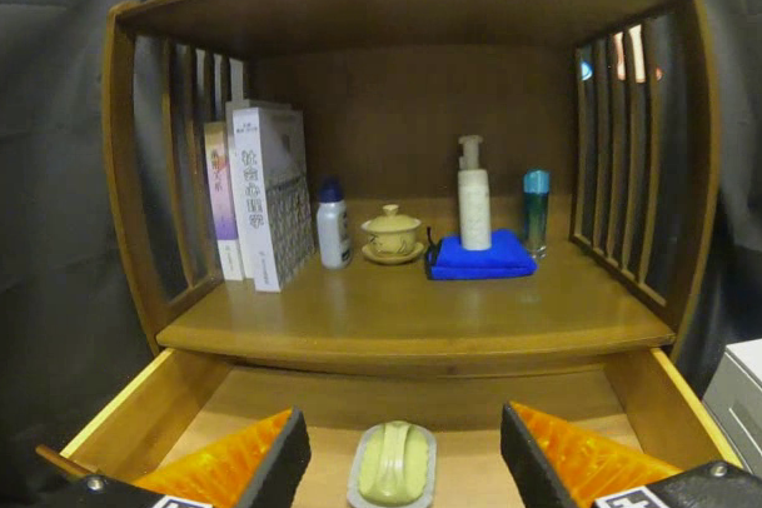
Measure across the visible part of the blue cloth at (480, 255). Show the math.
Actual size ≈ 12.1 cm
Edge pixels: (436, 258), (526, 252)
Size in the image = sqrt((526 - 436)^2 + (258 - 252)^2) = 90 px
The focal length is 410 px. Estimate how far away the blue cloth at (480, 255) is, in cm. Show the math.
Depth = focal length * actual size / size in the image = 410 * 12.1 / 90 = 55.1 cm
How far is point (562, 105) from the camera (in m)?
0.588
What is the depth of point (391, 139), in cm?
62.5
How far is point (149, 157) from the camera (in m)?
0.846
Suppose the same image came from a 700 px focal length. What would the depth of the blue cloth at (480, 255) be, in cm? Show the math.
Depth = focal length * actual size / size in the image = 700 * 12.1 / 90 = 94.1 cm
